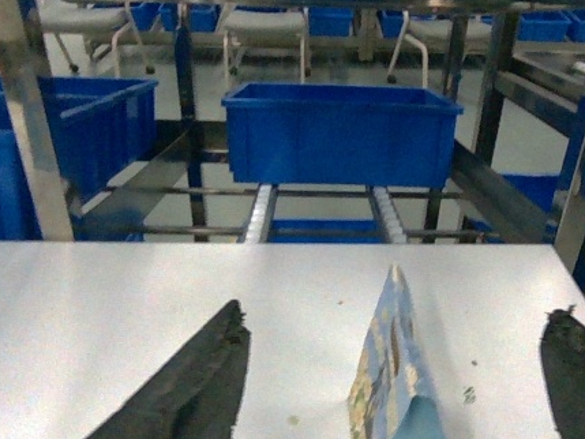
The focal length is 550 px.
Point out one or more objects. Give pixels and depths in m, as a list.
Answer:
- bag [396, 420]: 0.324 m

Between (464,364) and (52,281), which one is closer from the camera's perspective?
(464,364)

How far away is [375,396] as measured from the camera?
0.393 meters

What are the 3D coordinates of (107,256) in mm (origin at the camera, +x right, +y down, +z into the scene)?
(-215, 43, 669)

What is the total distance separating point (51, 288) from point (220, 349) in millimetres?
598

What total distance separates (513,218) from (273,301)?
0.477m

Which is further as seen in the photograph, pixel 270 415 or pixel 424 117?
pixel 424 117

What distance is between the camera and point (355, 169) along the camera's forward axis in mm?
1087

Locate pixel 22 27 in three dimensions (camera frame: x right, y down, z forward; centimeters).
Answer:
(-26.9, -19.2, 56.6)

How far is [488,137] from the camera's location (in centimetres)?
128.4

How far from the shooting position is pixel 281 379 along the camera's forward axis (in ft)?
1.648

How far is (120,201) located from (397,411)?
26.75 inches

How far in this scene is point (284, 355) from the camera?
0.528 metres

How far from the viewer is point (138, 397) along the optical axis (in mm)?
79

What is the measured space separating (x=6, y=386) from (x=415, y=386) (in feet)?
1.270

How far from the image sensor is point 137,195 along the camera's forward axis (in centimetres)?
98.0

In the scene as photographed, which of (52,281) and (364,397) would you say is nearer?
(364,397)

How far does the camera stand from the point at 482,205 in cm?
100.1
